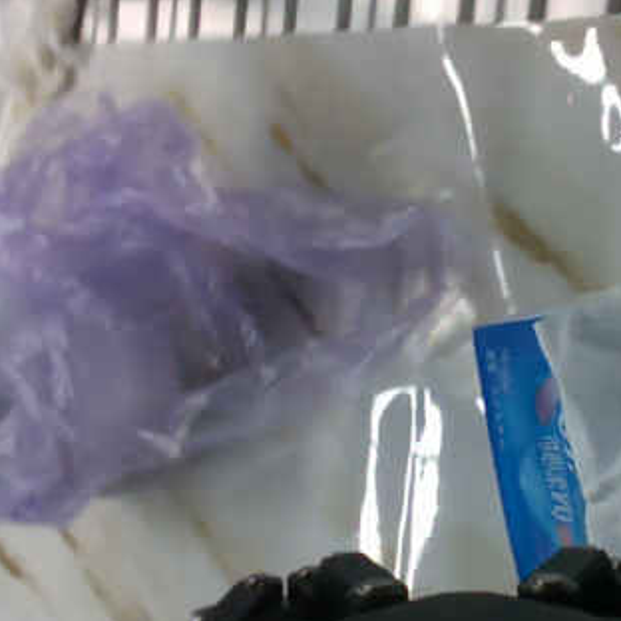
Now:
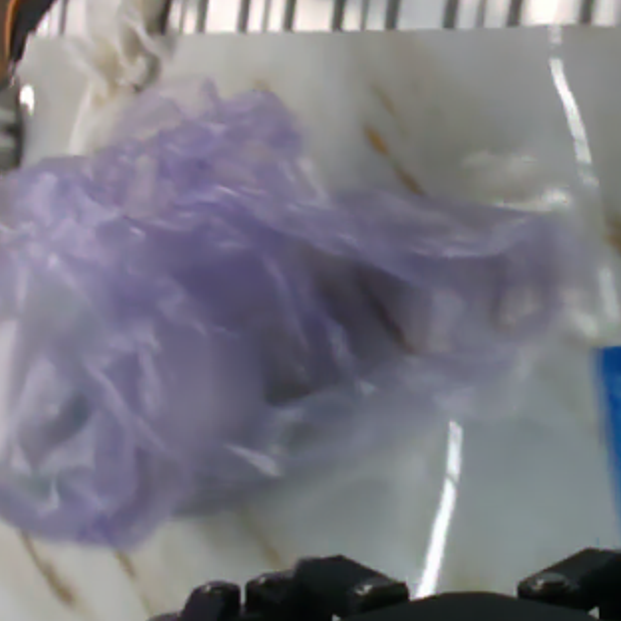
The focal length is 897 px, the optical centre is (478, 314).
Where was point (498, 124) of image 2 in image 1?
[391, 119]
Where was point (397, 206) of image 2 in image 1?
[294, 201]
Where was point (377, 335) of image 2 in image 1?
[288, 321]
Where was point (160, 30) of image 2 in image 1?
[74, 41]
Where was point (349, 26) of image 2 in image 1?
[250, 32]
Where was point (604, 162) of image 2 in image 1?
[489, 154]
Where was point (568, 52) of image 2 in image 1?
[454, 50]
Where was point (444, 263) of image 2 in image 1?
[340, 253]
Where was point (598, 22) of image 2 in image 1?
[477, 20]
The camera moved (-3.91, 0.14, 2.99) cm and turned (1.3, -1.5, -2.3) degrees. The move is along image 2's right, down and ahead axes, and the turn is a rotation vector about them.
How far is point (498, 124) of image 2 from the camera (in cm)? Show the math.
Same point in image 1: (391, 119)
Lens distortion: small
Without the rotation = (391, 119) rotated by (-1.3, 1.5, 2.3) degrees = (422, 138)
Shift in x = 422 - 498 = -76 px
Pixels from centre = 422 - 478 = -56 px
Depth = (focal length * move right - pixels from centre * move ahead) / shift = (897 * (-3.91) - (-56) * 2.99) / (-76) = (-3507.27 - (-167.44)) / (-76) = -3339.83 / (-76) = 43.9 cm
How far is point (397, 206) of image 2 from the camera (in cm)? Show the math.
Same point in image 1: (294, 201)
Lens distortion: small
Without the rotation = (294, 201) rotated by (-1.3, 1.5, 2.3) degrees = (323, 215)
Shift in x = 323 - 397 = -74 px
Pixels from centre = 323 - 478 = -155 px
Depth = (focal length * move right - pixels from centre * move ahead) / shift = (897 * (-3.91) - (-155) * 2.99) / (-74) = (-3507.27 - (-463.45)) / (-74) = -3043.82 / (-74) = 41.1 cm
